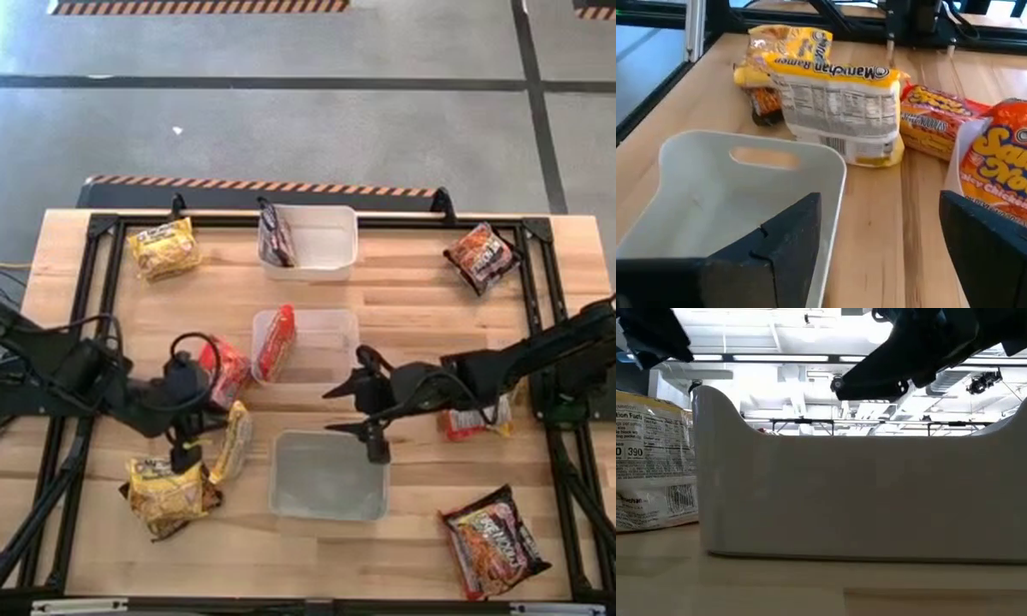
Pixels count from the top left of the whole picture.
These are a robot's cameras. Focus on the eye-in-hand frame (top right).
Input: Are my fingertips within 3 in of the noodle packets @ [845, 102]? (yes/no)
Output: no
